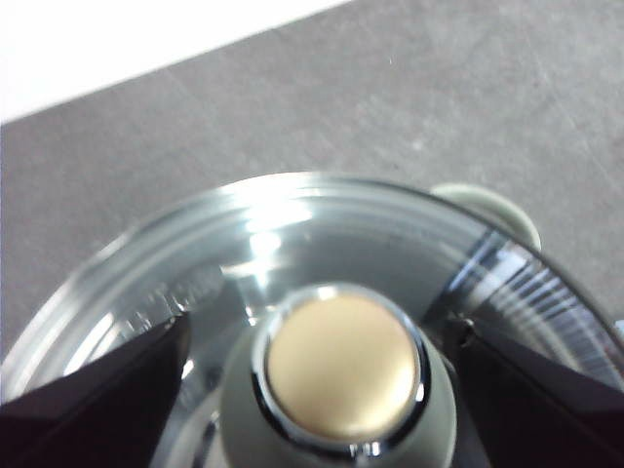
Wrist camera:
**Question:** Measure the spot at pixel (67,36) to the spot at pixel (92,115), straight line. Use centimeters. Just the number.
**Answer:** 7.9

**Question:** is the spot at pixel (417,381) further away than 8.5 centimeters from cam
**Answer:** Yes

**Question:** how far away is the spot at pixel (23,425) from the camera in this shot
Use centimeters. Just the number.
**Answer:** 6.8

**Question:** the depth at the spot at pixel (67,36)? Use centimeters. Just the number.
**Answer:** 45.1

**Question:** Find the depth of the spot at pixel (564,417). Use centimeters. Just the number.
**Answer:** 8.1

